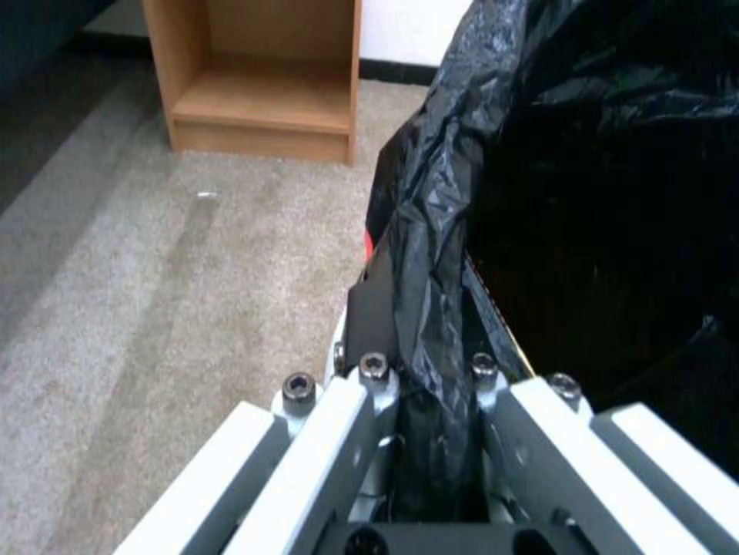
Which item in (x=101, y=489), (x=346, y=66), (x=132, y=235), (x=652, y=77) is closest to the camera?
(x=652, y=77)

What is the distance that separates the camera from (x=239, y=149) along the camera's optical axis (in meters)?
0.834

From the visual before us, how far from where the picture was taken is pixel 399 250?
0.107 meters

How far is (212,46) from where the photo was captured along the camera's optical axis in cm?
99.6

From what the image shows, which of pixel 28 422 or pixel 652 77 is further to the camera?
pixel 28 422

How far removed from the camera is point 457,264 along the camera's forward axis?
104 mm

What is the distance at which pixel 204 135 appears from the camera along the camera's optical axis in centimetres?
81.5

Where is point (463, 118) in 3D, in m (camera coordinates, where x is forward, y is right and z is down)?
(0.116, 0.029, -0.037)

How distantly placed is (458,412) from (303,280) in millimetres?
565

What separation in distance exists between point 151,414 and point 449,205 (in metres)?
0.493

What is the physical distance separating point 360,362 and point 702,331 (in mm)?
227

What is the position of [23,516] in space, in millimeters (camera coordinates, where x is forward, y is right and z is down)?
(393, -363, 190)

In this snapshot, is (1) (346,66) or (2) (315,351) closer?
(2) (315,351)

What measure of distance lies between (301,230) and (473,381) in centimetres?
64.1

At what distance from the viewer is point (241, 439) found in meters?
0.077

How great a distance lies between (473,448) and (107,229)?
752 millimetres

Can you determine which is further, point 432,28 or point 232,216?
point 432,28

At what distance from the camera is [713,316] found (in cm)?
20.8

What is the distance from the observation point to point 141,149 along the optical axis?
812 millimetres

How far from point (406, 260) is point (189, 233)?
25.98 inches

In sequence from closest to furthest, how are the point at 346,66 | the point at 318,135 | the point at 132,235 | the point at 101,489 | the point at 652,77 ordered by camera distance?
the point at 652,77 → the point at 101,489 → the point at 132,235 → the point at 318,135 → the point at 346,66

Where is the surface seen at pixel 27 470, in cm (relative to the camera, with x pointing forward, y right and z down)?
(41.9, -38.3, 16.4)

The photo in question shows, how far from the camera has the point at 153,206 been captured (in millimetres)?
704
